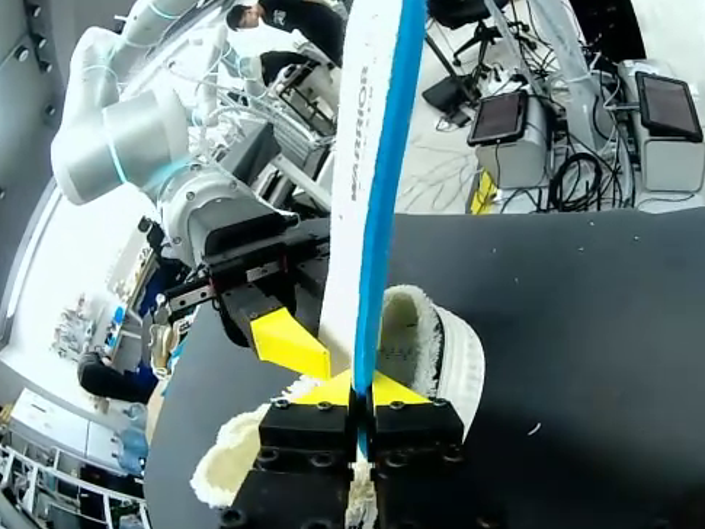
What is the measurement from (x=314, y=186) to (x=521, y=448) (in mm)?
1520

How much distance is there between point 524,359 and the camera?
0.146 m

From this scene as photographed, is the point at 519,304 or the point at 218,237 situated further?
the point at 218,237

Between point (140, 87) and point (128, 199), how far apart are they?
73.52 inches

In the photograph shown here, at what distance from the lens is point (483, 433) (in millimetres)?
140

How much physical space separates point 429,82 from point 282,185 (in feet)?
4.578

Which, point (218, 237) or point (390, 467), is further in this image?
point (218, 237)

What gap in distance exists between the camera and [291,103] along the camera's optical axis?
2109mm

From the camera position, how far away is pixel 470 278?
0.198 meters

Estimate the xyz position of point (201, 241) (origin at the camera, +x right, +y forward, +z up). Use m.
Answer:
(-0.112, 0.208, 0.017)

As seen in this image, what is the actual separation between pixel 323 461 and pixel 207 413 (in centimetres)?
39.2

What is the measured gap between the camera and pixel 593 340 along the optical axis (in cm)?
12.1

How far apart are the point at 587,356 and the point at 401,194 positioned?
62.76 inches

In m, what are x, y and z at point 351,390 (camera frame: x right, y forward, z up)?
(-0.001, 0.099, -0.043)

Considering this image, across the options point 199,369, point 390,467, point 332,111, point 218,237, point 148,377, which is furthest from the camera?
point 148,377

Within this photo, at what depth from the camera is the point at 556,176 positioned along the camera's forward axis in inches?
33.08

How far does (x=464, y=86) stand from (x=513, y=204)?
102.8 cm

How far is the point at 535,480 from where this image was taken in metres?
0.106

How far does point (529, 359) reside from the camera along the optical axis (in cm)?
14.3

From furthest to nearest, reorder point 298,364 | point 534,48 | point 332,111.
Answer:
1. point 332,111
2. point 534,48
3. point 298,364

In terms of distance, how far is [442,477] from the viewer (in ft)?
0.193

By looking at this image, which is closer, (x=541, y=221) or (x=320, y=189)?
(x=541, y=221)

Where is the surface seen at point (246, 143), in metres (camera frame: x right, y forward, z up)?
(-0.515, 1.343, 0.584)
